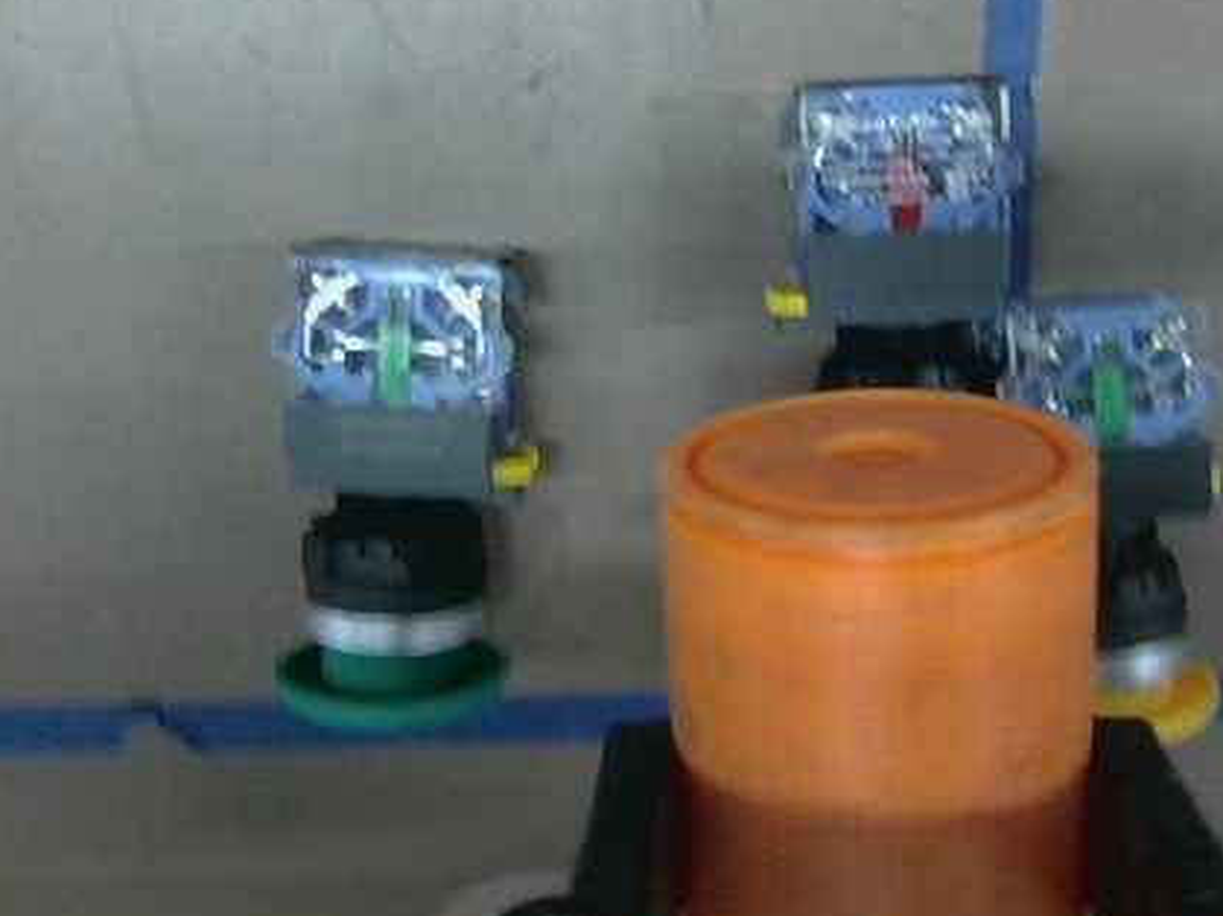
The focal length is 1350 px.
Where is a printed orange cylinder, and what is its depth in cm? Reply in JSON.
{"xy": [882, 570], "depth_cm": 12.4}
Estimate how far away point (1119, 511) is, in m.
0.22
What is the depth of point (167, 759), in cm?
25.1
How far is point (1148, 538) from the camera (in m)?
0.23
